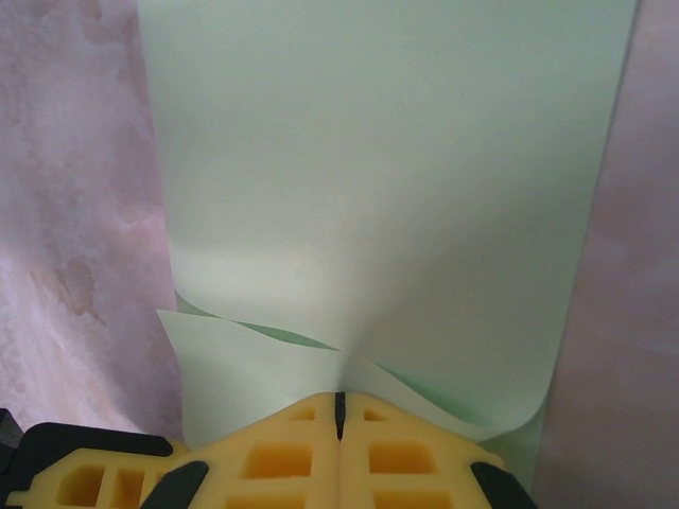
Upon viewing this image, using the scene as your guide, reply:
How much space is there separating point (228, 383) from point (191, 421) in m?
0.033

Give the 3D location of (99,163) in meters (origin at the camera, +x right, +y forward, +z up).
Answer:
(-0.082, 0.141, 0.033)

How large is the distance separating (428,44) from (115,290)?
140 millimetres

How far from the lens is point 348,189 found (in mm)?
82

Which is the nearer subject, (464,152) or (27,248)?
(464,152)

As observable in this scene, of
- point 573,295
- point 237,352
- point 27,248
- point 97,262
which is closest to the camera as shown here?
point 573,295

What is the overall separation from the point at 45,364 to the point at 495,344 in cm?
25.1

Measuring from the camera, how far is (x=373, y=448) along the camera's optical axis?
7.0cm

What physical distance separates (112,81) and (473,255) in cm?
11.9

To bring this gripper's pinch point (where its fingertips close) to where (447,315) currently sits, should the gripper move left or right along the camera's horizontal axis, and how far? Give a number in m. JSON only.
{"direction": "right", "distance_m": 0.019}

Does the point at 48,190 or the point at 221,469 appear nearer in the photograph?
the point at 221,469

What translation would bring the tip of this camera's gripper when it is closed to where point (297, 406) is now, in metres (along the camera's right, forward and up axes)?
(-0.009, -0.011, 0.006)

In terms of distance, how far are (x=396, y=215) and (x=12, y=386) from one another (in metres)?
0.332

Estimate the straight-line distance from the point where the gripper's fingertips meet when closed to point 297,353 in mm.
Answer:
18

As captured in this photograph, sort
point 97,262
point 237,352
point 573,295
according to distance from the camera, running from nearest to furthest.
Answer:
1. point 573,295
2. point 237,352
3. point 97,262

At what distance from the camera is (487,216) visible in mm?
67

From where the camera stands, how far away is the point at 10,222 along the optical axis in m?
0.212

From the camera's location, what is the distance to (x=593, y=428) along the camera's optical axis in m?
0.064

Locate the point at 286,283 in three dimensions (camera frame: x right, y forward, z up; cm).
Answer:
(-1.2, 9.8, -0.6)

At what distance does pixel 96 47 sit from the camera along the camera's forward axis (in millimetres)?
126

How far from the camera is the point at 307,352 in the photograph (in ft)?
0.322

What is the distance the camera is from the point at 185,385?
0.137 metres

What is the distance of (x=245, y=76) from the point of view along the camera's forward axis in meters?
0.092

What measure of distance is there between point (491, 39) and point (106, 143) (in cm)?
12.3

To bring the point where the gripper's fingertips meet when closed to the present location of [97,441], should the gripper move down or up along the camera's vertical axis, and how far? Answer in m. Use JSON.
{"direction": "down", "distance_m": 0.019}

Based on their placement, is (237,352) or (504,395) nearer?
(504,395)

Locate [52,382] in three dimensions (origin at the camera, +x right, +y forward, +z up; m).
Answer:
(-0.159, 0.229, -0.068)
